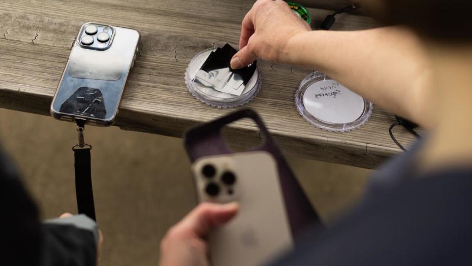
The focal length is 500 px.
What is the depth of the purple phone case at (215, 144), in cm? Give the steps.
Edge pixels: (221, 116), (295, 239)
Actual size ≈ 17.3 cm
Size in the image = √((295 − 221)² + (239 − 116)²) = 144 px
Depth = focal length × actual size / size in the image = 500 × 17.3 / 144 = 60.1 cm
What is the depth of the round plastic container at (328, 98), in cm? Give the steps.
Edge pixels: (298, 86), (362, 124)
Actual size ≈ 11.1 cm
Size in the image = √((362 − 298)² + (124 − 86)²) = 74 px
Depth = focal length × actual size / size in the image = 500 × 11.1 / 74 = 75.0 cm
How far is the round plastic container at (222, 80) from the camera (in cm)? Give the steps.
Edge pixels: (184, 77), (260, 77)
Actual size ≈ 11.2 cm
Size in the image = 260 − 184 = 76 px
Depth = focal length × actual size / size in the image = 500 × 11.2 / 76 = 73.7 cm
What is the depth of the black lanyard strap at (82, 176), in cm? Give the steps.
Edge pixels: (80, 119), (85, 214)
Actual size ≈ 14.6 cm
Size in the image = √((85 − 80)² + (214 − 119)²) = 95 px
Depth = focal length × actual size / size in the image = 500 × 14.6 / 95 = 76.8 cm
